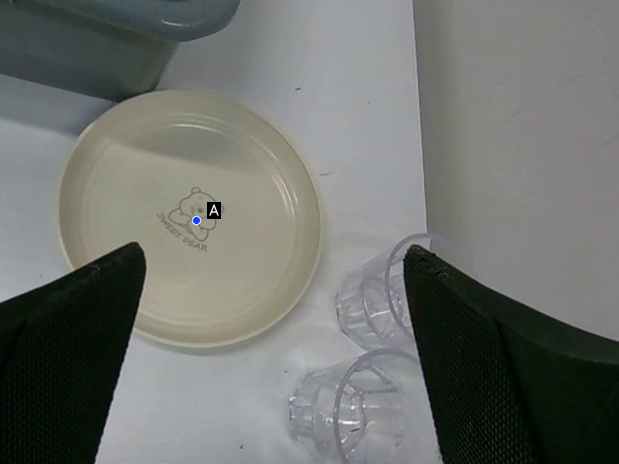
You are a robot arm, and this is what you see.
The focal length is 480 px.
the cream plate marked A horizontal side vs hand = left
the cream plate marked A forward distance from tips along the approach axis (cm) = 14.0
